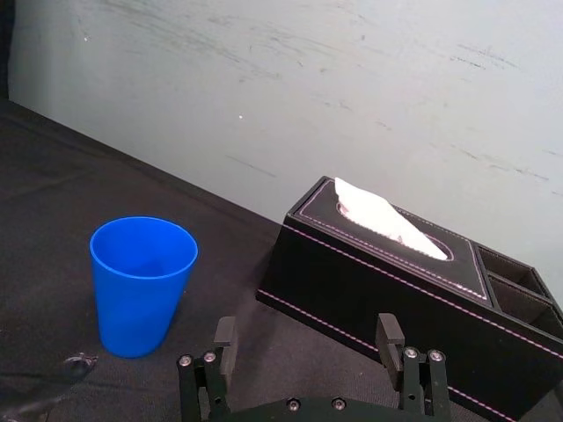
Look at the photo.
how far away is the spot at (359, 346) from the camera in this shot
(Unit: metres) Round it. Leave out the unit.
0.30
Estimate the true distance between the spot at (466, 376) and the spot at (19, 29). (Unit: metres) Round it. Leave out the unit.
1.07
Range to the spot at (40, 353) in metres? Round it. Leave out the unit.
0.22
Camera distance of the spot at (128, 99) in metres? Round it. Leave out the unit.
0.76
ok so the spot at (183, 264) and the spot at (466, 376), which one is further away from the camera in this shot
spot at (466, 376)
